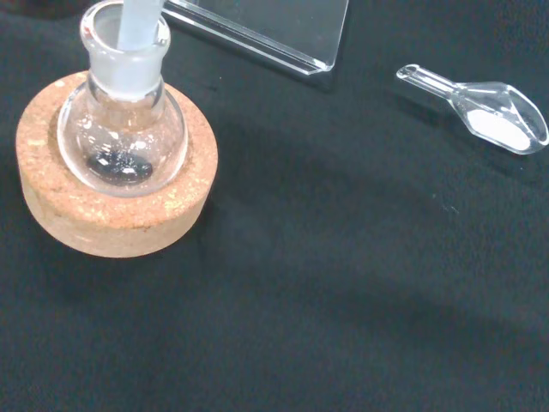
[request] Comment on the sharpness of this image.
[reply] The image is somewhat soft and grainy, with fine details slightly blurred.
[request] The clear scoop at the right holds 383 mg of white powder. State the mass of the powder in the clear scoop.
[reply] The clear scoop holds 383 mg of powder.
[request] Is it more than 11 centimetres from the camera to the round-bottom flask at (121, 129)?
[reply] Yes
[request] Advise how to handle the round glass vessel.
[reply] Grip its neck gently and keep it upright
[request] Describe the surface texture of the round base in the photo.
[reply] Speckled, grainy cork
